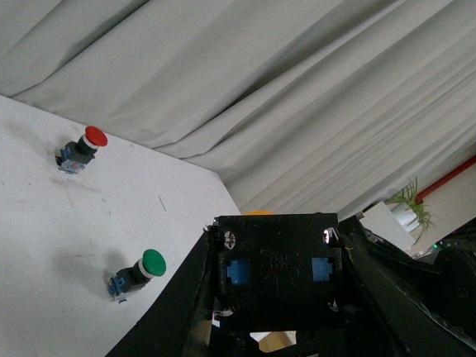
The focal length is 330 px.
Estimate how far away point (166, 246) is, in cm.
59.3
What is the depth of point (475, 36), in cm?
101.0
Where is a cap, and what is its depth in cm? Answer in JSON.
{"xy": [154, 265], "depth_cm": 42.3}
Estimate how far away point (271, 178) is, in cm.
107.3
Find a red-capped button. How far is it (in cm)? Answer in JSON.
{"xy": [96, 135], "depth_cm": 49.2}
